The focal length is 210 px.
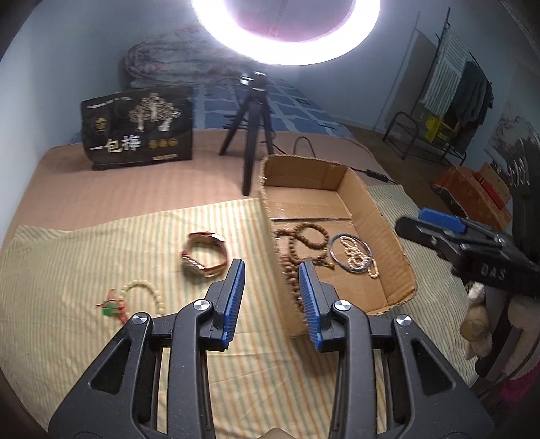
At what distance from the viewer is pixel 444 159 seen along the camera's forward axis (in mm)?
2197

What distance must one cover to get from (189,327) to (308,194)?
32.3cm

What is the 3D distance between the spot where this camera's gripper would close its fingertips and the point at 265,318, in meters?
0.11

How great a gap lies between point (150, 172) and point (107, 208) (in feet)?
0.36

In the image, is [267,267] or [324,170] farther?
[324,170]

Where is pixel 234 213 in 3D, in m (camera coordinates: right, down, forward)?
(-0.053, 0.001, 0.304)

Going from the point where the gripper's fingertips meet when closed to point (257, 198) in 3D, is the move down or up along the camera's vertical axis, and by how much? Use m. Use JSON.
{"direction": "up", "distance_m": 0.058}

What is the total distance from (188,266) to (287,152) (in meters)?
0.34

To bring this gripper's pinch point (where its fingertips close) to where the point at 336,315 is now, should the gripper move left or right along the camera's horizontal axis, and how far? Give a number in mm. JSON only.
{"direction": "right", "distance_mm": 26}

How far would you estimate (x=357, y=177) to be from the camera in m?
0.33

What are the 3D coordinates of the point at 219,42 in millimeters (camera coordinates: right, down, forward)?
(-72, -239, 211)

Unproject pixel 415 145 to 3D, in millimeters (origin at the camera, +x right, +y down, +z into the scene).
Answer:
(1668, -779, 1879)

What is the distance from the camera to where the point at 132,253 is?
0.727 feet

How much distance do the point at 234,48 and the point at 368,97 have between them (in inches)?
73.62

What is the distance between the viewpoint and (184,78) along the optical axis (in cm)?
78.6

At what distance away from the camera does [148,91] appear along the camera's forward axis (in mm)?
260

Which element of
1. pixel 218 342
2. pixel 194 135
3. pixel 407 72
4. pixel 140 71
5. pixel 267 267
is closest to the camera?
pixel 218 342

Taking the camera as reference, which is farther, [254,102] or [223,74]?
[223,74]

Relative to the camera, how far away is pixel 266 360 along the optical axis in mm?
177

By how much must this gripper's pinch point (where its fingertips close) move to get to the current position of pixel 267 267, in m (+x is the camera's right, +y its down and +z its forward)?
(-0.004, 0.034, 0.124)

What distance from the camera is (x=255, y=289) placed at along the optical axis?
23.1cm

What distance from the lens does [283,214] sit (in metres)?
0.31

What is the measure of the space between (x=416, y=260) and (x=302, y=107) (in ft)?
2.48

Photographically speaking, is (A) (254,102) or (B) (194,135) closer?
(A) (254,102)

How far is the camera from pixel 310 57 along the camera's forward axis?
9.12 inches

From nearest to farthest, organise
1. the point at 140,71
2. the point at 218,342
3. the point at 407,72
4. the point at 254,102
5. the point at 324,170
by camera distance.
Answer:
the point at 218,342, the point at 254,102, the point at 324,170, the point at 140,71, the point at 407,72

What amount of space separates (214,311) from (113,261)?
0.22 metres
